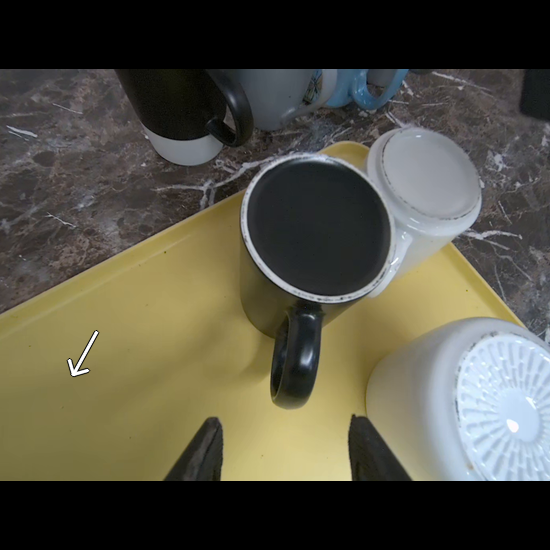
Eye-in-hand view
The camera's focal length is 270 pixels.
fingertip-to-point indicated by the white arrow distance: 0.164 m
